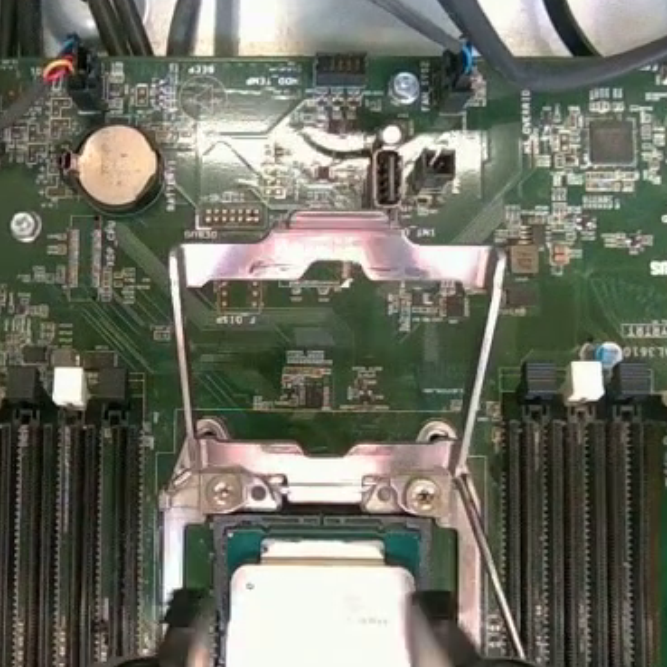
For my lab report, what is the width of the chip at (610, 136)? Use cm.
about 1.1cm
What's the z-distance of the chip at (610, 136) from the camera? Use cm.
about 17.7cm
